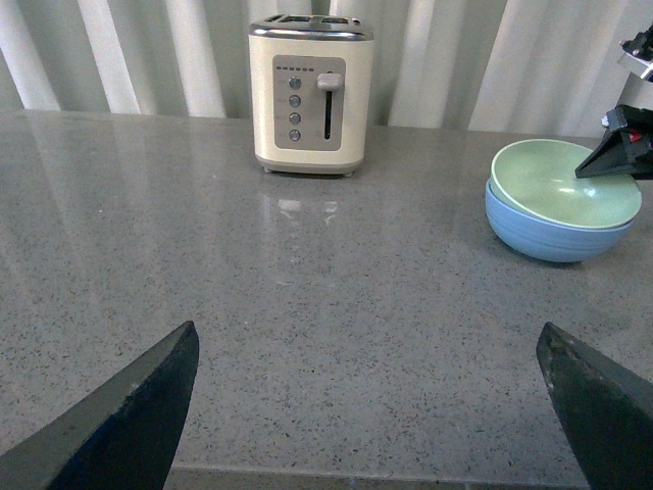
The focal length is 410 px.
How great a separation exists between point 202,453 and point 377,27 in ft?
2.31

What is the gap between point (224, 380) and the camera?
0.870ft

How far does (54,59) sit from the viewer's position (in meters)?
0.76

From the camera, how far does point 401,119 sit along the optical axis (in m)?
0.78

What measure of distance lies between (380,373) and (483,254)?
0.643ft

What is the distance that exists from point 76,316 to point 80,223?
0.545 feet

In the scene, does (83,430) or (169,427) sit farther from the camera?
(169,427)

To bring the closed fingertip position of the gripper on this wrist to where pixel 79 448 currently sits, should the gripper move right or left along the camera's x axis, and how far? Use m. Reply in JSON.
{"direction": "left", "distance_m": 0.046}

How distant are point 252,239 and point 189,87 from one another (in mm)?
483

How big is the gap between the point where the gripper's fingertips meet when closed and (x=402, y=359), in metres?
0.20

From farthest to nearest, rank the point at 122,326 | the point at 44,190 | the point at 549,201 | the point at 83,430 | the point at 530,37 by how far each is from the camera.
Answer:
the point at 530,37
the point at 44,190
the point at 549,201
the point at 122,326
the point at 83,430

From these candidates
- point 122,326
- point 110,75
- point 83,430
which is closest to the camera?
point 83,430

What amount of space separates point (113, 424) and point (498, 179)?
422mm

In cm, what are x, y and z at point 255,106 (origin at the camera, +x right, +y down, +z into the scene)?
(-8.8, -18.1, 50.9)

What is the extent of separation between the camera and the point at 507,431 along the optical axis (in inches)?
9.44

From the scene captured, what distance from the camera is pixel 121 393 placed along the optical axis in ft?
0.24

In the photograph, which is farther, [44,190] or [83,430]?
[44,190]

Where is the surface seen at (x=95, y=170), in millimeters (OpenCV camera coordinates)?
(-322, -112, 565)

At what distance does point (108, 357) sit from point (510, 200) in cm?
34.9

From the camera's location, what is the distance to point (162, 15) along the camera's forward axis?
27.96 inches

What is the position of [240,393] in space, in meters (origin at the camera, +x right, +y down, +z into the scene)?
(-0.054, 0.090, 0.257)

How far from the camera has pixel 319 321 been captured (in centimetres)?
31.8

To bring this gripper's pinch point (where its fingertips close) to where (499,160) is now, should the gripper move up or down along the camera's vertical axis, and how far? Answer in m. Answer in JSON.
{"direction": "up", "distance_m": 0.113}

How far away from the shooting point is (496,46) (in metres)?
0.70

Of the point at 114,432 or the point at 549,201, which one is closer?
the point at 114,432

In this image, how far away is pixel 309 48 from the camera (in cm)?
45.4

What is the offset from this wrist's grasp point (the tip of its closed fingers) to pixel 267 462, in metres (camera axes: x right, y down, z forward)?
(-0.040, 0.093, 0.118)
